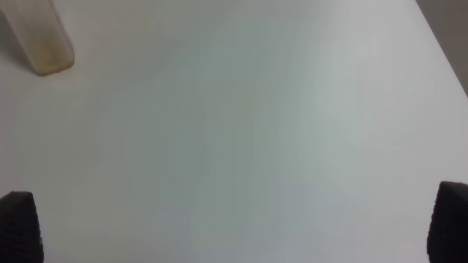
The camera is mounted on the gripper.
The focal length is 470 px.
Q1. Robot self-check: advance 20 centimetres in gripper direction; still short of the bottle? Yes or no?
A1. Yes

Q2. Which direction, left or right, aligns the end effector with the bottle? Use a full sentence.
A2. With respect to the fingers, the bottle is located on the left.

